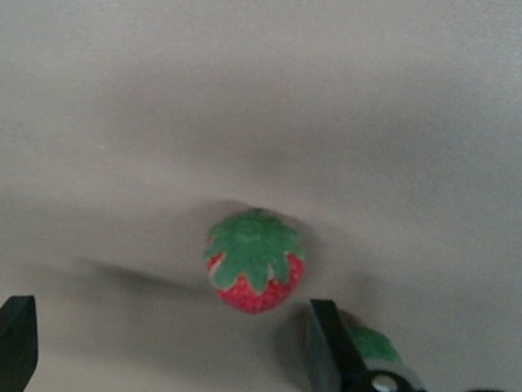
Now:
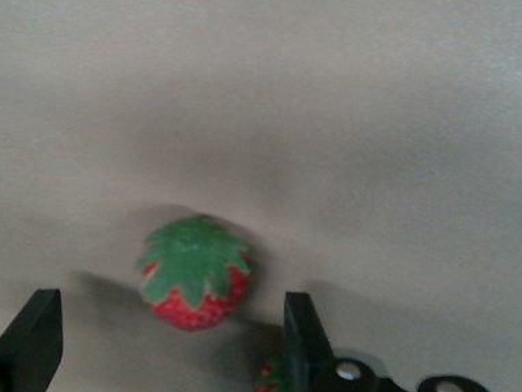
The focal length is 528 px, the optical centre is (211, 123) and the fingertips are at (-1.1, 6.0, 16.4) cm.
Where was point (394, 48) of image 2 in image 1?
[416, 44]
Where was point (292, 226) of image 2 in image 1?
[339, 216]
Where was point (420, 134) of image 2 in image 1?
[453, 127]
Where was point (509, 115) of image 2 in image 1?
out of view
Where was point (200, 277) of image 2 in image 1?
[264, 264]
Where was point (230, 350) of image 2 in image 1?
[287, 328]
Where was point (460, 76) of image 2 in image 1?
[489, 73]
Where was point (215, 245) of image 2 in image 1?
[274, 236]
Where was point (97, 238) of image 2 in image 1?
[161, 233]
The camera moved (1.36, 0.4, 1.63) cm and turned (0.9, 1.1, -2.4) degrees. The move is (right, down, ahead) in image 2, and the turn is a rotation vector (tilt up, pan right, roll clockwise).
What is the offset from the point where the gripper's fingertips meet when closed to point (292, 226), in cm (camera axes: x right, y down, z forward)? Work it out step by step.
Same point in image 1: (339, 216)
Lens distortion: small
Without the rotation = (339, 216) rotated by (-0.9, -1.1, 2.4) degrees = (325, 229)
Disparity in x = 325 - 292 = 33 px
Pixels from centre = 325 - 211 = 114 px
Depth = (focal length * move right - pixels from centre * move ahead) / disparity = (528 * 1.36 - 114 * 1.63) / 33 = (718.08 - 185.82) / 33 = 532.26 / 33 = 16.1 cm
Right of the camera = (x - centre x) * depth / focal length = (292 - 211) * 16.1 / 528 = 2.5 cm
Down from the camera = (y - centre y) * depth / focal length = (226 - 123) * 16.1 / 528 = 3.1 cm
From the fingertips = (right, down, depth) - fingertips = (2.5, 3.1, 16.1) - (-1.1, 6.0, 16.4) = (3.6, -2.9, -0.3) cm
Between the fingers? no
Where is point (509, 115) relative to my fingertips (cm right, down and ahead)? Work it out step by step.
Same point in image 1: out of view, so can't triangulate
Depth by eye ~ 15.2 cm
Right of the camera = (x - centre x) * depth / focal length = (509 - 211) * 15.2 / 528 = 8.6 cm
Down from the camera = (y - centre y) * depth / focal length = (115 - 123) * 15.2 / 528 = -0.2 cm
From the fingertips = (right, down, depth) - fingertips = (8.6, -0.2, 15.2) - (-1.1, 6.0, 16.4) = (9.7, -6.2, -1.2) cm
Between the fingers? no
